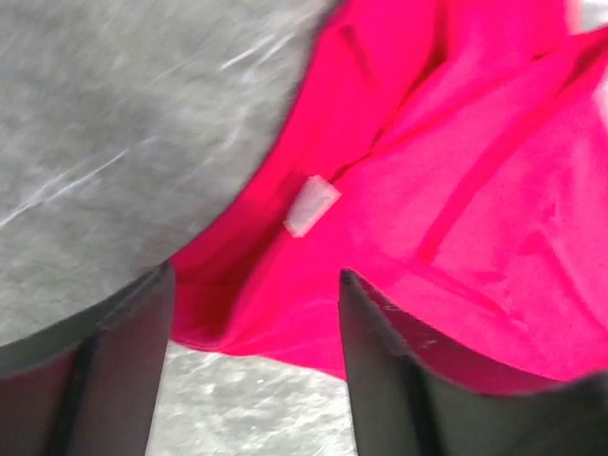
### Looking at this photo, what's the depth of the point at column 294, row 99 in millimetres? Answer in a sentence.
From the viewpoint of this photo, the point at column 294, row 99 is 207 mm away.

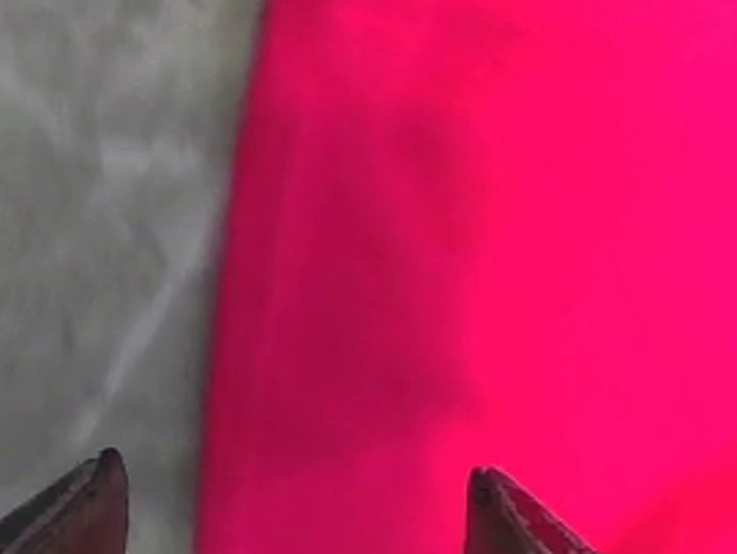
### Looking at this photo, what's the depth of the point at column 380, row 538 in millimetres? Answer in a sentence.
From the viewpoint of this photo, the point at column 380, row 538 is 175 mm away.

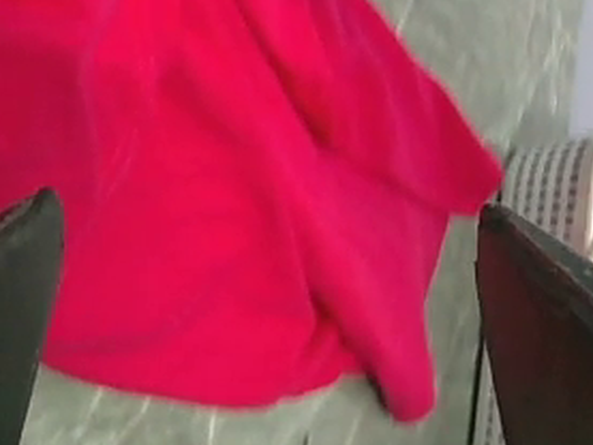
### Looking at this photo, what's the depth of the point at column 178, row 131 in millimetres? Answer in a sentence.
From the viewpoint of this photo, the point at column 178, row 131 is 363 mm away.

